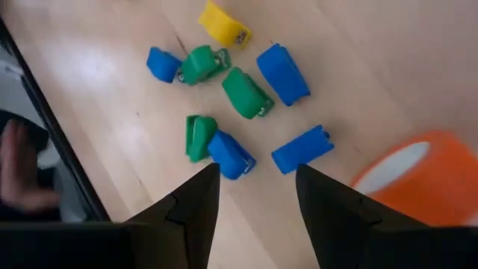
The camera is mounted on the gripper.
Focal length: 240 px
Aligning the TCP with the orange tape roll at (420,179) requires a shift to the right.
